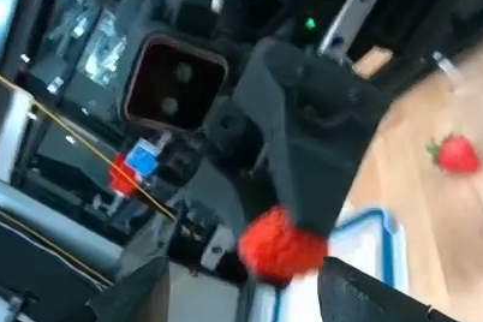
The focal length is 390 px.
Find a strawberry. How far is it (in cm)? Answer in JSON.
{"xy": [454, 156], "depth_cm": 36.0}
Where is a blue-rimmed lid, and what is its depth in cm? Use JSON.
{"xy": [369, 222], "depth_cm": 42.9}
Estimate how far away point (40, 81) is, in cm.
377.1
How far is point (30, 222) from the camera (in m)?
4.497
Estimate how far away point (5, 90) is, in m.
3.772
